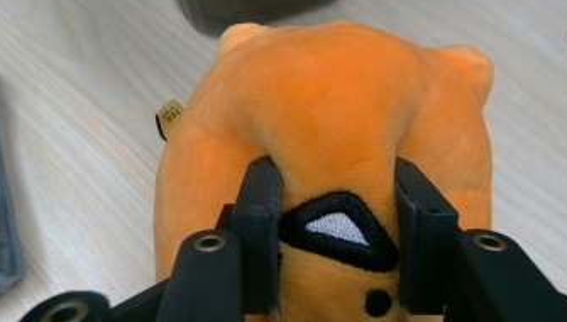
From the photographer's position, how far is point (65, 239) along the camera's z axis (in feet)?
0.636

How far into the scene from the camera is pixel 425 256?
7.3 centimetres

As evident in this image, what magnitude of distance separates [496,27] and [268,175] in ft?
0.898

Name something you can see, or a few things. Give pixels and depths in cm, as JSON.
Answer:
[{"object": "orange plush toy", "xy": [346, 100], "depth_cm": 8.5}]

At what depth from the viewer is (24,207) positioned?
20.1 cm

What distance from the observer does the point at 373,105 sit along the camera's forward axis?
0.086 m

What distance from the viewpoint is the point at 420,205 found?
0.244 feet

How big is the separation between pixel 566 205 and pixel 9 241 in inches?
12.06

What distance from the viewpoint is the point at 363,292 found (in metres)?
0.080

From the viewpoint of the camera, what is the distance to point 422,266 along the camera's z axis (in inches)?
2.91

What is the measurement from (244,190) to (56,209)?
0.167 metres

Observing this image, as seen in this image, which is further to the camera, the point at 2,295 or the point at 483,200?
the point at 2,295

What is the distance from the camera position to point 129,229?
0.197 m

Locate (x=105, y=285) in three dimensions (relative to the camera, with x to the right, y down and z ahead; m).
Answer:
(-0.088, 0.062, 0.185)

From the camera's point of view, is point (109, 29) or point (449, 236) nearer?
point (449, 236)

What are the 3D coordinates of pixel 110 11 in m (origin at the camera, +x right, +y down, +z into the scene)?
(-0.124, -0.108, 0.267)

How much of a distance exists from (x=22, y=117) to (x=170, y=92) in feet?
0.286

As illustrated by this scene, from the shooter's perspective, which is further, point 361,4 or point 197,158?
point 361,4
